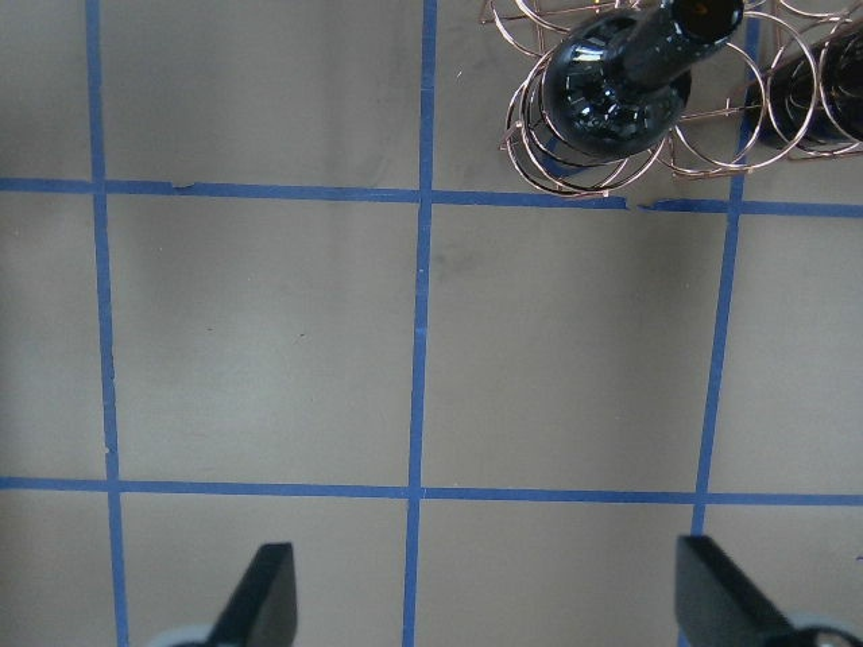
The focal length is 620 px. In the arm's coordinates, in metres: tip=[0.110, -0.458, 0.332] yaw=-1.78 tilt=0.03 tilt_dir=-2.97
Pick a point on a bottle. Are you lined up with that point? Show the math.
Bottle: pixel (615, 80)
Going straight down, the gripper lands at: (446, 347)
Gap right in the picture ≈ 0.074 m
Gap up in the picture ≈ 0.153 m
Picture right, in the arm's axes = (cos(yaw), sin(yaw)) = (cos(-1.78), sin(-1.78)) = (-0.208, -0.978)
Picture up, in the arm's axes = (-sin(yaw), cos(yaw)) = (0.978, -0.208)
Move = gap right × picture right + gap up × picture up = 0.074 × (-0.208, -0.978) + 0.153 × (0.978, -0.208) = (0.134, -0.104) m
Goal = tip + move = (0.110, -0.458) + (0.134, -0.104) = (0.244, -0.562) m
Distance to move = √(0.134² + (-0.104)²) = 0.170 m
Lined up (within 0.02 m)? 0.170 ≥ 0.02, so no
